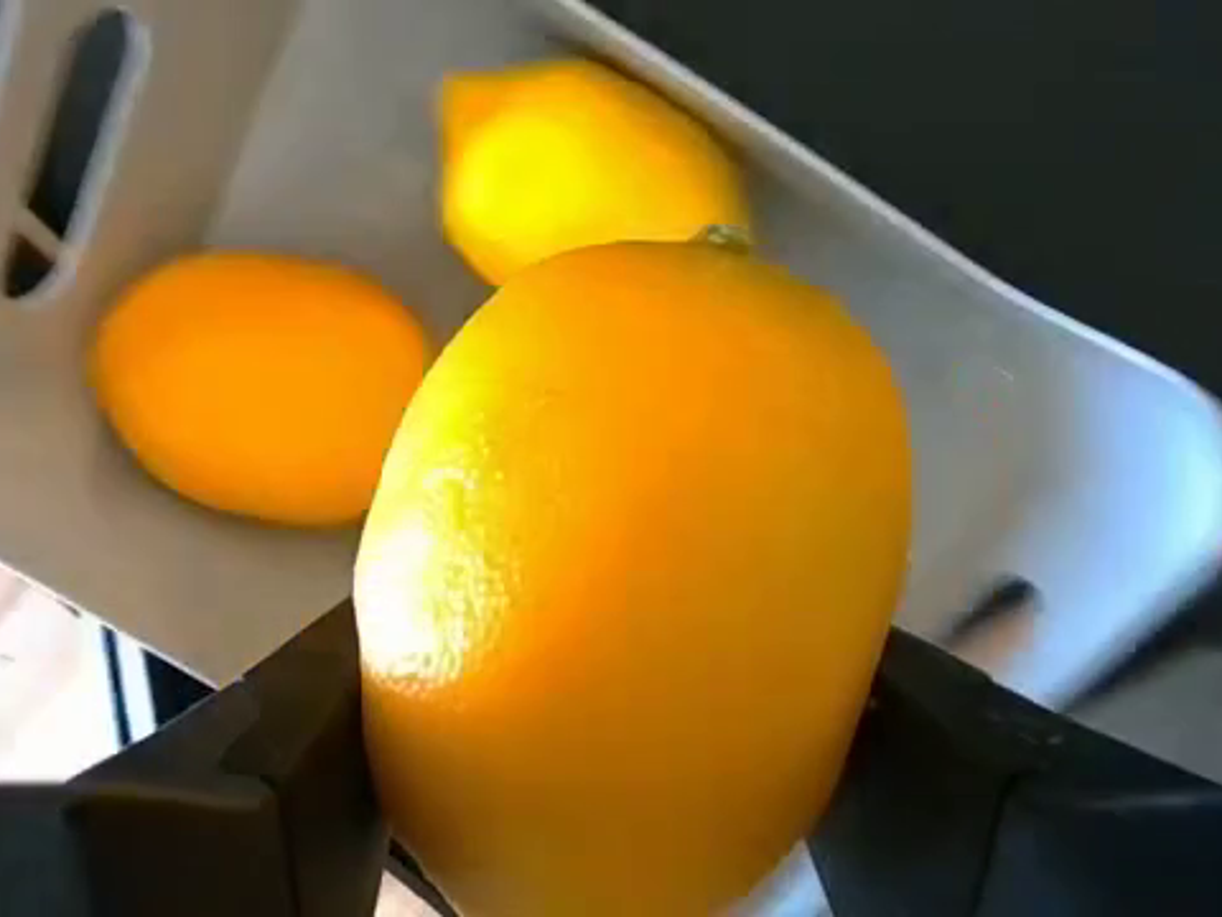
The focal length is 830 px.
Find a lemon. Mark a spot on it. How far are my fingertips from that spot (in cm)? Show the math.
Where the fingertips would meet: at (587, 612), depth ≈ 11.0 cm
Lemon: at (630, 551), depth ≈ 6.4 cm
Forward = object depth - fingertip depth = 6.4 - 11.0 = -4.6 cm
Right of the fingertips ≈ -0.1 cm
Down from the fingertips ≈ -1.3 cm
Straight-line distance = √(forward² + right² + down²) = √((-4.6)² + (-0.1)² + (-1.3)²) = 4.8 cm
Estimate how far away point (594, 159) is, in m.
0.158
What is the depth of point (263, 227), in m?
0.206
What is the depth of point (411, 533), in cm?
7.1
